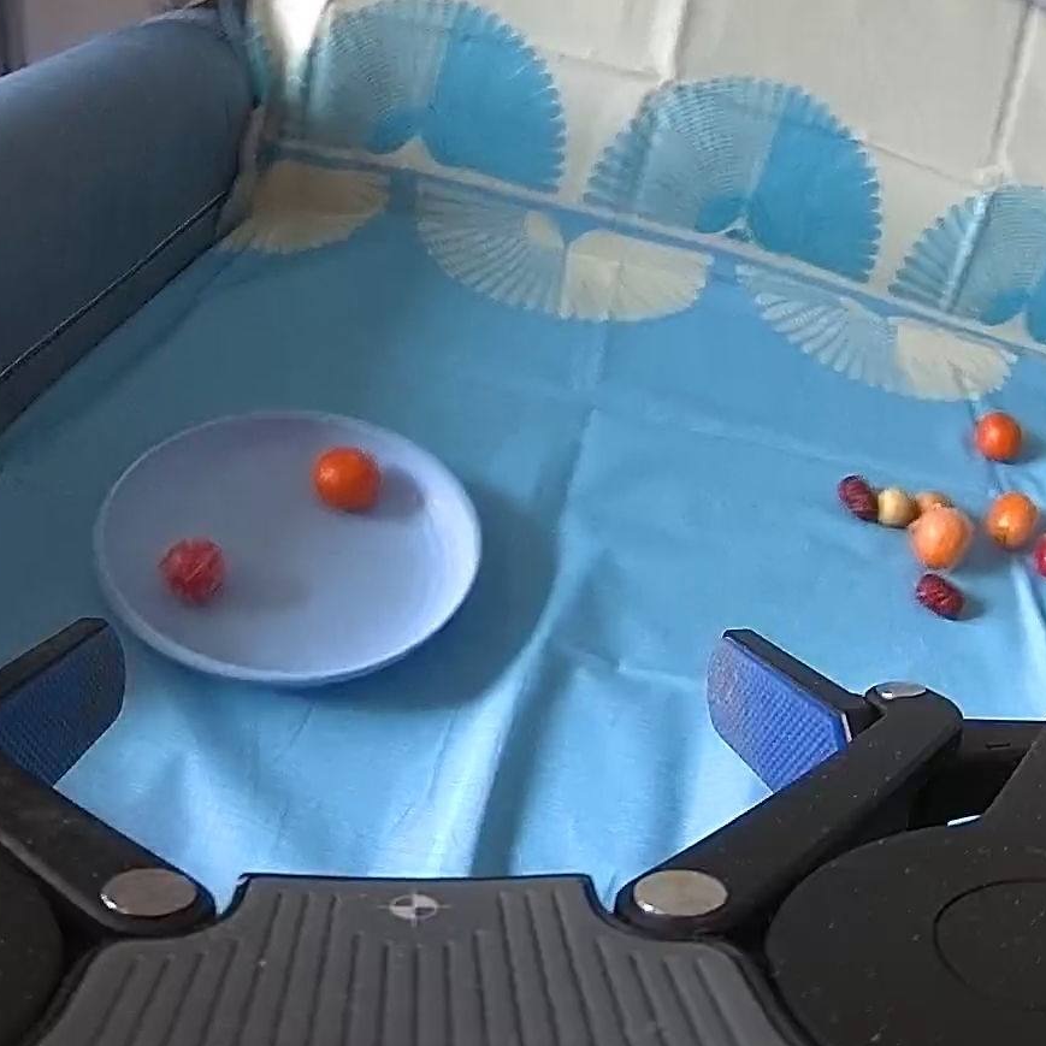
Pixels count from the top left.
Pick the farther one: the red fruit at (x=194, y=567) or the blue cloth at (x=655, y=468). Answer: the blue cloth
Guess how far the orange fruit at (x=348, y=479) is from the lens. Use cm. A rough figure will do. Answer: 49 centimeters
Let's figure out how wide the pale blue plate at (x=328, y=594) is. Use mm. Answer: 194 millimeters
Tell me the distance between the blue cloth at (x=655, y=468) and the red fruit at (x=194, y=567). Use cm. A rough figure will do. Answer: 29 centimeters
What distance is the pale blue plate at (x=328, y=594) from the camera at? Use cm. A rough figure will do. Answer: 44 centimeters
